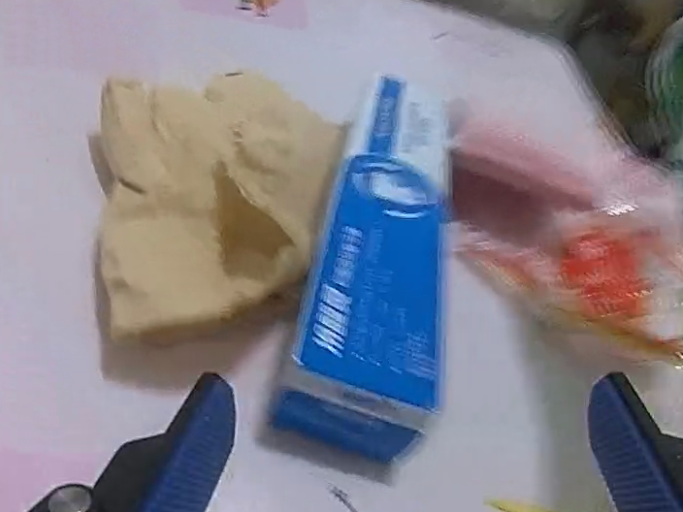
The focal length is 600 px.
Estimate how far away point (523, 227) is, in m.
0.326
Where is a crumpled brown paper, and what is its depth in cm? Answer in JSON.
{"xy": [192, 215], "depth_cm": 22.5}
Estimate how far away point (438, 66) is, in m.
0.449
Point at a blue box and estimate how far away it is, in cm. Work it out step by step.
Pixel: (371, 272)
Edges: (316, 250), (444, 287)
Size in pixels = sqrt((444 - 316)^2 + (287 - 250)^2) = 133 px
Physical size: about 4.8 cm
Depth = focal length * physical size / size in pixels = 600 * 4.8 / 133 = 21.7 cm
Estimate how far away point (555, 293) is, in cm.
29.8
